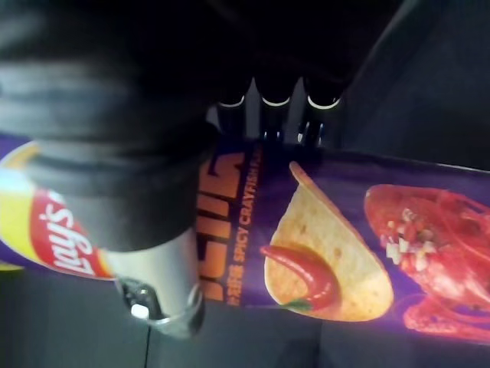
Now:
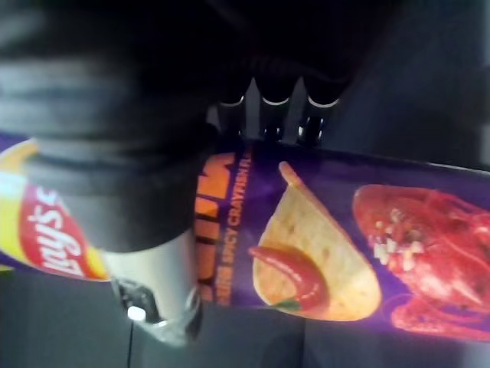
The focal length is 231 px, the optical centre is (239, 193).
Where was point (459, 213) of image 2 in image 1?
moved
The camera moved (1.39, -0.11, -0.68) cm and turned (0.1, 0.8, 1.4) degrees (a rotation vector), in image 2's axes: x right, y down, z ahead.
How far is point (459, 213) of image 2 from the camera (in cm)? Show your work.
Same point in image 1: it moved, so can't triangulate
Depth ≈ 8.2 cm
